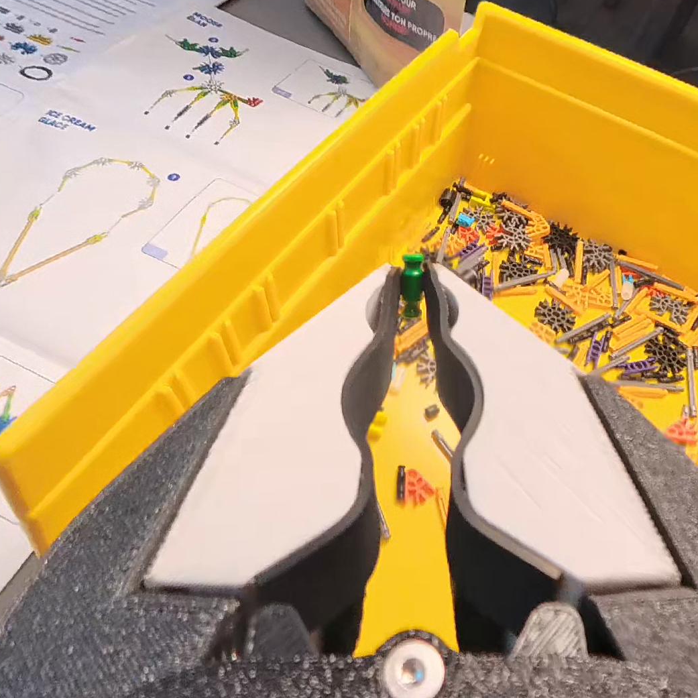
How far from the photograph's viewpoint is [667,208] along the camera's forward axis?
269 millimetres

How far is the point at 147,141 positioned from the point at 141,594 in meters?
0.33

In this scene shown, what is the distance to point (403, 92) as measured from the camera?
0.735ft

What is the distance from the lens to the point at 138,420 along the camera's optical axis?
17.2 centimetres

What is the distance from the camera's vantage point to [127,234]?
0.996 ft

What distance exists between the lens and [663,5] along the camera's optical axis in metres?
1.89

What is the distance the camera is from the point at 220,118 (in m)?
0.35

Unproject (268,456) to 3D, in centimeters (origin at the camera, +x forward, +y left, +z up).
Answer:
(8.2, 1.1, -1.5)

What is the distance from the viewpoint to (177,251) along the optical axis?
29.9cm

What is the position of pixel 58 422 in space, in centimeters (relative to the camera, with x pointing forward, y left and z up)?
(14.8, 7.0, -1.7)

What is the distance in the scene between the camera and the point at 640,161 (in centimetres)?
26.1

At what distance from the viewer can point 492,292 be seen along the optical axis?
0.28m

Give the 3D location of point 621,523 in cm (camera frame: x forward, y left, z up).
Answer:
(6.7, -3.6, -2.2)
